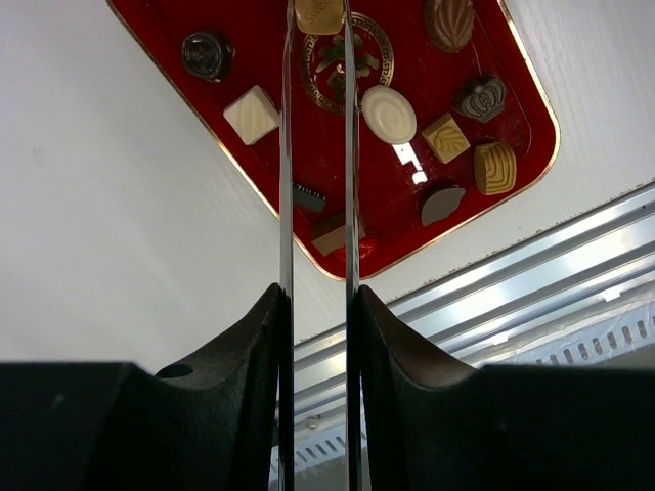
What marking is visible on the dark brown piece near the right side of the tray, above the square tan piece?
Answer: A crown-like raised design
the depth at the flat red tray at <399, 194>?
Answer: The estimated depth of the flat red tray at <399, 194> from the camera is 264 mm.
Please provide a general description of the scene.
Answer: A camera mounted on a gripper looks down at a pale surface bearing a red tray with a gold-coloured rim, on which small brown, cream and dark pieces resembling chocolates are scattered. The gripper's dark body and two slender, transparent-looking fingers extend over the tray. Metallic rails and a slotted strip run diagonally along the lower right.
the spot at <106, 88> or the spot at <473, 253> nearer to camera
Answer: Of the two, the spot at <106, 88> and the spot at <473, 253>, the one nearest the camera is the spot at <106, 88>.
depth of the spot at <551, 77>
Answer: Seen from the camera, the spot at <551, 77> lies at a depth of 232 mm.
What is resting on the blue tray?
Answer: The tray is red rather than blue, and it holds small pieces that resemble chocolates.
In this picture, how far from the camera is the spot at <30, 51>?
Answer: The range from the camera to the spot at <30, 51> is 237 mm.
